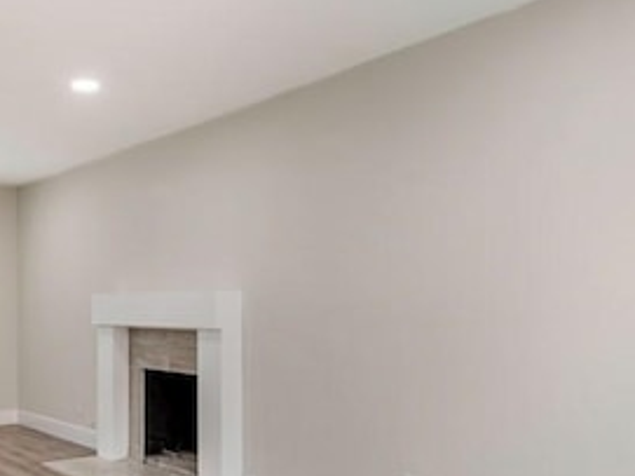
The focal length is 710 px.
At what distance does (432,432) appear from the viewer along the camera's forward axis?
3.67 m

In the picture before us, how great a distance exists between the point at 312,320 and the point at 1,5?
238 cm

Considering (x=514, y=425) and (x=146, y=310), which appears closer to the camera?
(x=514, y=425)

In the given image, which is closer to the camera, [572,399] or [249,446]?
[572,399]

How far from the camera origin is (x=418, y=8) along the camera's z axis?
350 centimetres

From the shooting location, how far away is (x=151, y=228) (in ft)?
18.4

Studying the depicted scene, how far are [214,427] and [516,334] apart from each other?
2153mm

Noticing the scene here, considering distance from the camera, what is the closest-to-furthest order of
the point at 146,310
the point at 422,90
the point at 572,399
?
the point at 572,399 → the point at 422,90 → the point at 146,310

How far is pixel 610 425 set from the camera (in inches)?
123

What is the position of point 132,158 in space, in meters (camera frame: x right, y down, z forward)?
(-1.56, -0.66, 5.90)

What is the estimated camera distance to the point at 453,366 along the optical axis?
3627 mm

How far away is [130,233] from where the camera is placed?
5.83 metres

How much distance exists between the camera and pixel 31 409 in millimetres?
7034

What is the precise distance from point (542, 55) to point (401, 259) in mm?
1125

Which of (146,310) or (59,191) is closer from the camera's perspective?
(146,310)

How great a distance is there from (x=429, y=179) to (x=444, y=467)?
4.75 ft

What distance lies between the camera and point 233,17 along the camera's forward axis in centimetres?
343

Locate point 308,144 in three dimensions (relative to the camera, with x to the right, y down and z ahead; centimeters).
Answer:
(-9, -55, 447)

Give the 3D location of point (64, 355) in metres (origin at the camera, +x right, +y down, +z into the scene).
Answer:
(-2.47, 1.14, 6.58)

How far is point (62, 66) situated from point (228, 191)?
1.49 m

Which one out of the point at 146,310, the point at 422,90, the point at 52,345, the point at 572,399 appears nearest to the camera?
the point at 572,399

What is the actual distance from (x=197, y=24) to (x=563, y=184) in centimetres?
179

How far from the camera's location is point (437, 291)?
147 inches
